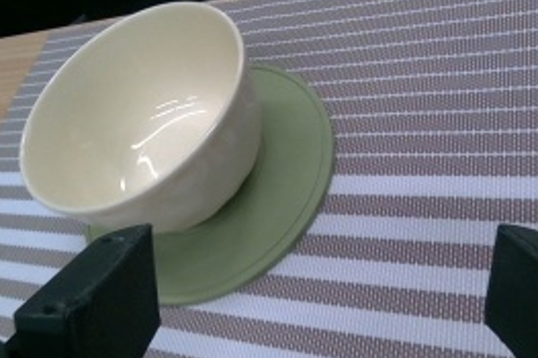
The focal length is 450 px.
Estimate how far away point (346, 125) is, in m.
0.242
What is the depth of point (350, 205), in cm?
21.9
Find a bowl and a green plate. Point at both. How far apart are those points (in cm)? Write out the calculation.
Bowl: at (144, 131), depth ≈ 27.3 cm
Green plate: at (211, 258), depth ≈ 22.8 cm
Gap across the image ≈ 8.9 cm
Depth gap = 27.3 - 22.8 = 4.5 cm
Distance = √(gap across the image² + depth gap²) = √(8.9² + 4.5²) = 10.0 cm
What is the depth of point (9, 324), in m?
0.264
